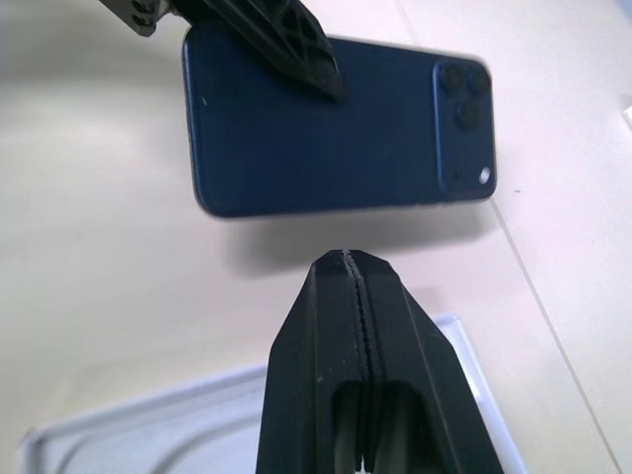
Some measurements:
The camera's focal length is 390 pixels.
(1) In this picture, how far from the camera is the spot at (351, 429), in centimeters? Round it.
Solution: 6 centimeters
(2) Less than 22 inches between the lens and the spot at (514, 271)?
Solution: Yep
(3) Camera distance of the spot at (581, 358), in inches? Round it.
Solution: 10 inches
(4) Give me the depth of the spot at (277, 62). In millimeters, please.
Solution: 147 millimeters
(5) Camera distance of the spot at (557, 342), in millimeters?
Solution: 261 millimeters
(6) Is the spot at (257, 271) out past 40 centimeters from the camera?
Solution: Nope
